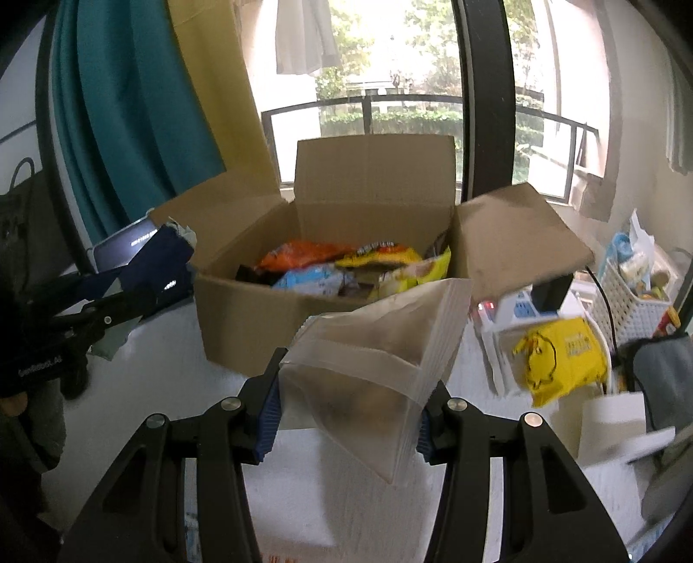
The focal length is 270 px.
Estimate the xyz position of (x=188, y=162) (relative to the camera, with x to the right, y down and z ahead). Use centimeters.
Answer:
(-25.6, -20.1, 35.5)

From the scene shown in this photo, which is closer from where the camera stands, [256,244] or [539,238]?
[539,238]

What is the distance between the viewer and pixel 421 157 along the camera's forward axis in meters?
0.35

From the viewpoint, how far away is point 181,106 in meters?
0.28

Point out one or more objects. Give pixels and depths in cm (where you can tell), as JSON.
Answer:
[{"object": "power strip", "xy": [486, 309]}, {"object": "orange packet", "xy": [303, 253], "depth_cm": 35.8}, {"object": "yellow snack packet", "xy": [559, 360], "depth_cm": 18.5}, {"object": "white basket", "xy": [633, 303]}, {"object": "clear zip bag", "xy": [373, 360]}]

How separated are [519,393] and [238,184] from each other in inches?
18.88

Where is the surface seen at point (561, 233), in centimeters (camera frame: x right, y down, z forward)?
(19.3, -4.4, 17.4)

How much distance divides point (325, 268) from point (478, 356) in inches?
8.47

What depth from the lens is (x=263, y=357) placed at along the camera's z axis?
0.25 metres

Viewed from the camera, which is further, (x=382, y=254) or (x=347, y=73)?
(x=347, y=73)

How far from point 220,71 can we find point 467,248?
0.41 m

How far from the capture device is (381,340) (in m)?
0.09

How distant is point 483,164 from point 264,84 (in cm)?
185.7

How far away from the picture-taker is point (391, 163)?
370 mm

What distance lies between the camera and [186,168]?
36.4 cm

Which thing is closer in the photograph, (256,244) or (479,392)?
(479,392)

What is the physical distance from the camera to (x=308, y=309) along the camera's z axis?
211mm

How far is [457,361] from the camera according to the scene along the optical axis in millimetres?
287
